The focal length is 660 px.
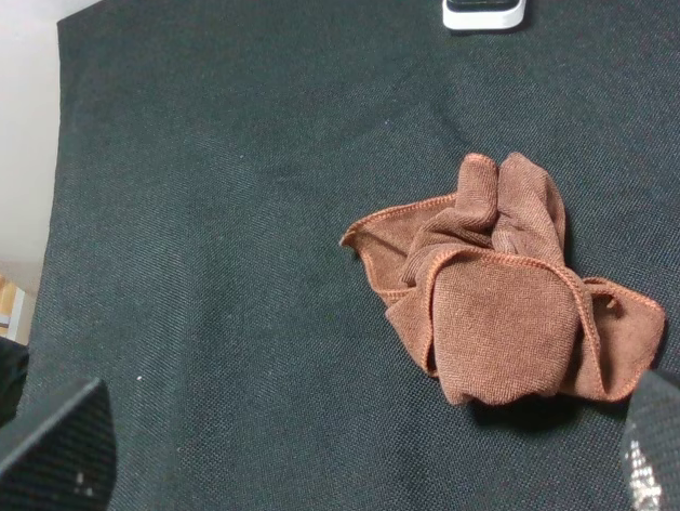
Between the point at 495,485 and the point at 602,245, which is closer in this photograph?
the point at 495,485

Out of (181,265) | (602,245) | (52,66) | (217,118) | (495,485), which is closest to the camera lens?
(495,485)

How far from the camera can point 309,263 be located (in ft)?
1.392

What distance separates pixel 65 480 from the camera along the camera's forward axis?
8.6 cm

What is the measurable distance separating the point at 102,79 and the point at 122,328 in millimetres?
248

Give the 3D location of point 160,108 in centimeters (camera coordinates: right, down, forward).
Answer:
(-14.4, -11.8, 53.0)

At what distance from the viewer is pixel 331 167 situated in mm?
459

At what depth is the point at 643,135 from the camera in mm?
417

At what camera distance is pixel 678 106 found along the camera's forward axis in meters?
0.421

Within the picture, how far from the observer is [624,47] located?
0.455 m

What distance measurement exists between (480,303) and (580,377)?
0.061m

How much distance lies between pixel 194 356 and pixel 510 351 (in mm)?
197

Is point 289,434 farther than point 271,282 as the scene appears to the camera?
No

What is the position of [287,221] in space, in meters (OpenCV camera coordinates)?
(-0.036, -0.023, 0.445)

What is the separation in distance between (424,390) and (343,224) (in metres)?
0.126

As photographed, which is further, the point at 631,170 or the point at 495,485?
the point at 631,170

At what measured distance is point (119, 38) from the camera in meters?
0.590

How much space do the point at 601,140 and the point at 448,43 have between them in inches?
5.46

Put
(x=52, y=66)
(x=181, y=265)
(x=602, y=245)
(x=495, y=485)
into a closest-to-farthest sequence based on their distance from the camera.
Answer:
(x=495, y=485), (x=602, y=245), (x=181, y=265), (x=52, y=66)

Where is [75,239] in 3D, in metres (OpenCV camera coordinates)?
(-0.194, -0.012, 0.486)

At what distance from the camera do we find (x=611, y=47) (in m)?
0.457

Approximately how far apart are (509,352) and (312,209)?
0.601ft

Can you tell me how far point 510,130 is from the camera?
1.450 ft
